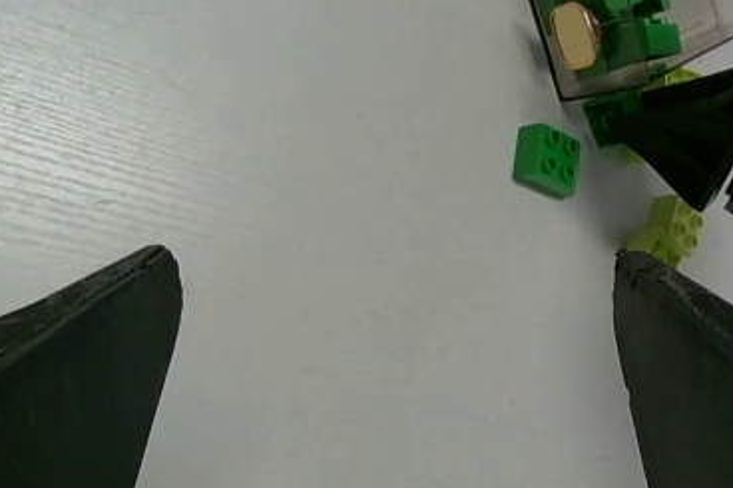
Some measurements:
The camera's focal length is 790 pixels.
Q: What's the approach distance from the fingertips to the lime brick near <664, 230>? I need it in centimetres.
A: 22.8 centimetres
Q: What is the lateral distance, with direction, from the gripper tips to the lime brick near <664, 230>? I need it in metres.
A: right 0.168 metres
